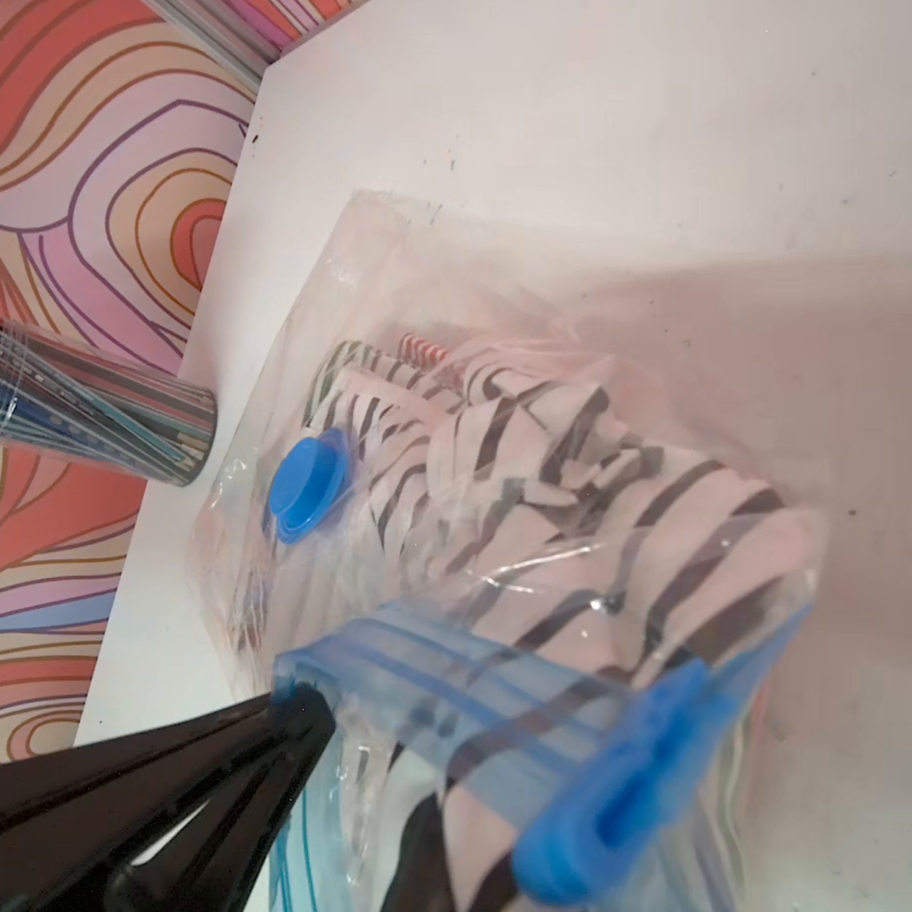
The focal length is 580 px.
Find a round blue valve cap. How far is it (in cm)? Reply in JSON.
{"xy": [309, 483], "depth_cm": 25.9}
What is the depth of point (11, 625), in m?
0.551
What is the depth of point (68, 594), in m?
0.579
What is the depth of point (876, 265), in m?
0.190
